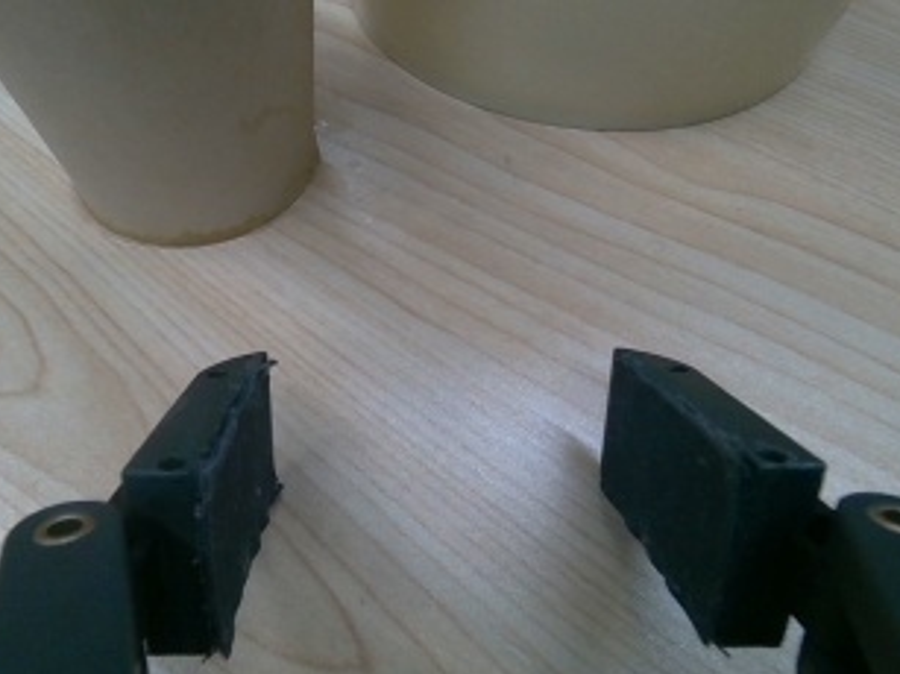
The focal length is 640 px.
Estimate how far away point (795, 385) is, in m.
0.117
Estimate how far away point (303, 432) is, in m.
0.112
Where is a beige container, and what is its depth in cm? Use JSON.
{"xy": [605, 65], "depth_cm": 13.8}
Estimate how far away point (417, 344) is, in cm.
12.2
